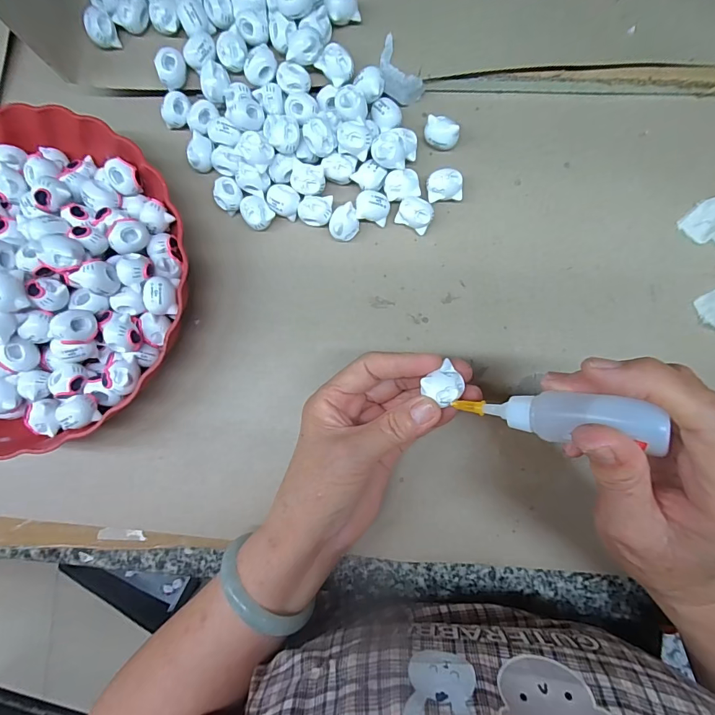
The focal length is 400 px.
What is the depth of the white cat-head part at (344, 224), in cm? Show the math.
Edges: (347, 202), (346, 242)
Physical span ≈ 3.0 cm
Span in pixels = √((347 − 346)² + (242 − 202)²) = 40 px
Depth = focal length × physical span ÷ span in pixels = 400 × 3.0 ÷ 40 = 30.0 cm
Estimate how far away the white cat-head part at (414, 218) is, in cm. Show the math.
Edges: (398, 205), (431, 221)
Physical span ≈ 2.7 cm
Span in pixels = √((431 − 398)² + (221 − 205)²) = 37 px
Depth = focal length × physical span ÷ span in pixels = 400 × 2.7 ÷ 37 = 29.2 cm
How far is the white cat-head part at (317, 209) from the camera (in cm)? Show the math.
Edges: (297, 210), (332, 210)
Physical span ≈ 2.7 cm
Span in pixels = 332 − 297 = 35 px
Depth = focal length × physical span ÷ span in pixels = 400 × 2.7 ÷ 35 = 30.9 cm
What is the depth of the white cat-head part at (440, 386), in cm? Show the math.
Edges: (421, 394), (454, 367)
Physical span ≈ 2.4 cm
Span in pixels = √((454 − 421)² + (394 − 367)²) = 43 px
Depth = focal length × physical span ÷ span in pixels = 400 × 2.4 ÷ 43 = 22.3 cm
